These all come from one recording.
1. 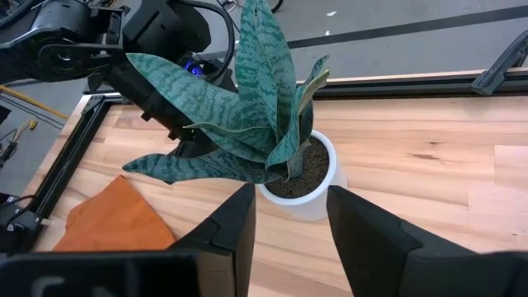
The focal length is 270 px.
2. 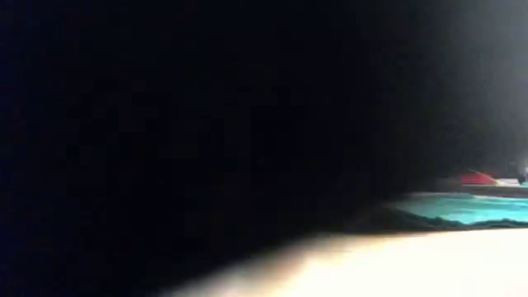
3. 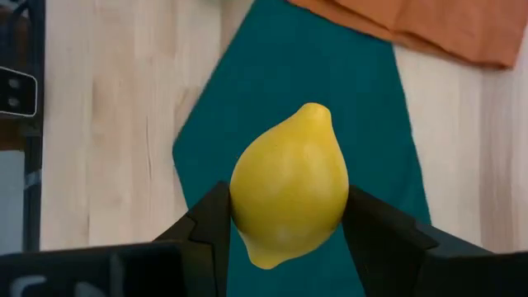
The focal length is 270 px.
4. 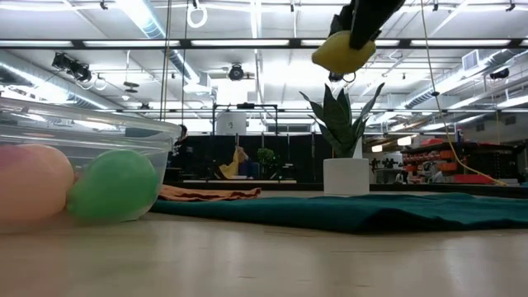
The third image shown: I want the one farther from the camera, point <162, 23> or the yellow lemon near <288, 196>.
Point <162, 23>, it's more distant.
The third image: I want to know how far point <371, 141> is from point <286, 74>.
Straight line: 10.4 cm.
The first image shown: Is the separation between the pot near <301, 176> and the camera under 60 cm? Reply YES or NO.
YES
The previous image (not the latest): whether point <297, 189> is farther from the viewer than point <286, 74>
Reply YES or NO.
NO
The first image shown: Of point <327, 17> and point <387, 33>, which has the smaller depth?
point <387, 33>
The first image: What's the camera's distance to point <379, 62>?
Looks like 141.3 cm.
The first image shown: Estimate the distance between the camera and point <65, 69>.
That's 27.0 cm.
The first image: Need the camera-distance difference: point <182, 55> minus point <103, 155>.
Looks like -30.7 cm.
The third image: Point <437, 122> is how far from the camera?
The camera is 25.4 cm from point <437, 122>.
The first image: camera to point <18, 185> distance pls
It's roughly 268.8 cm from the lens.
